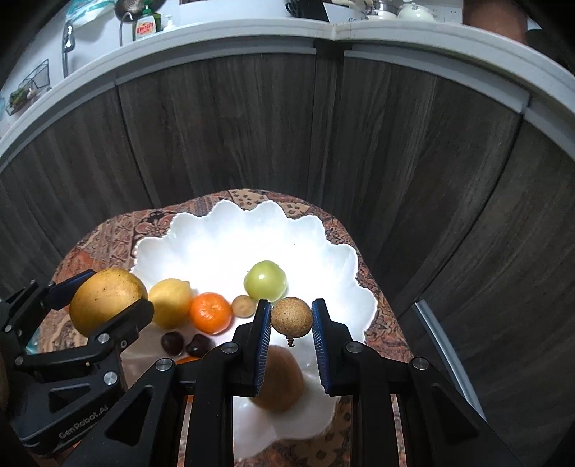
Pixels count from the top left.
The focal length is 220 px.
The estimated depth of the spot at (420, 349) from the camera is 326 millimetres.
The estimated depth of the spot at (476, 250) from the camera is 201 millimetres.
The estimated depth of the spot at (472, 202) from the camera is 190 millimetres.
The estimated depth of the spot at (449, 252) from the camera is 243 millimetres.
The estimated depth of the spot at (349, 310) from the camera is 207 millimetres.
The estimated depth of the spot at (302, 189) from the camera is 581 millimetres.
In the real scene, the spot at (302, 189) and the spot at (476, 250) are separated by 456 millimetres, point to point.
